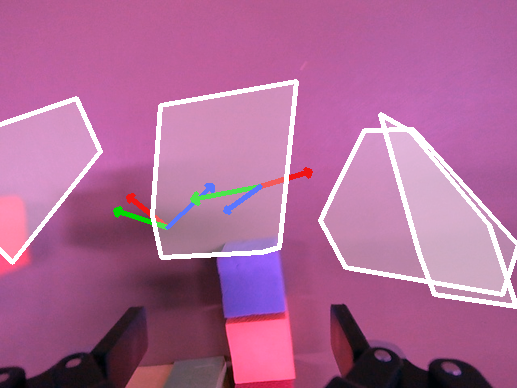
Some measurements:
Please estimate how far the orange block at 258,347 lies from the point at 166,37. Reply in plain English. In the real scene, the orange block at 258,347 and the point at 166,37 are separated by 331 millimeters, point to point.
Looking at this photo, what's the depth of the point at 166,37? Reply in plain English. The z-distance from the camera to the point at 166,37 is 335 millimeters.
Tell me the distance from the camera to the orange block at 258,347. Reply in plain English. In this image, the depth of the orange block at 258,347 is roughly 290 millimeters.
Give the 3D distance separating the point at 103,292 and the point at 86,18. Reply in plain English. distance from the point at 103,292 to the point at 86,18 is roughly 308 millimeters
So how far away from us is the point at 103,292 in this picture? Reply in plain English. The camera sees the point at 103,292 at a depth of 361 millimeters.
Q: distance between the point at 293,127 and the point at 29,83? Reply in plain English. The point at 29,83 lies at a distance from the point at 293,127 of about 298 millimeters.
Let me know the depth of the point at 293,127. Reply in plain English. In camera coordinates, the point at 293,127 has a depth of 336 millimeters.
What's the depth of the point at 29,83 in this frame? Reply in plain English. From the lens, the point at 29,83 is about 346 millimeters away.
